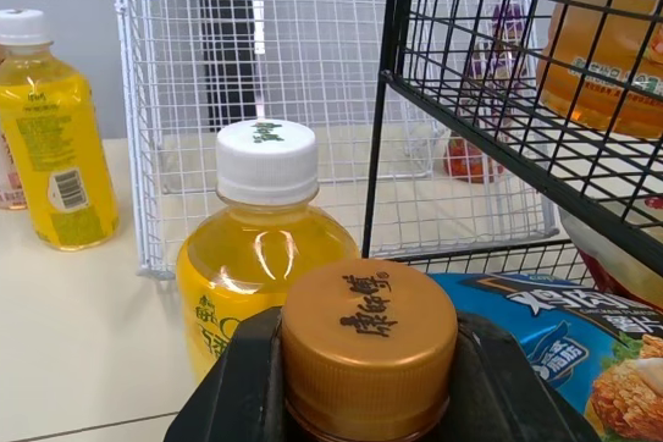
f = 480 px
(1) To pick up the white cap at (265, 158), how wide is it across?
A. 1.4 cm B. 5.5 cm C. 2.8 cm
Solution: C
(2) Work out how far the white cap at (265, 158) is from the camera's viewpoint.
A. 19.3 cm B. 29.6 cm C. 12.6 cm D. 45.3 cm
Solution: C
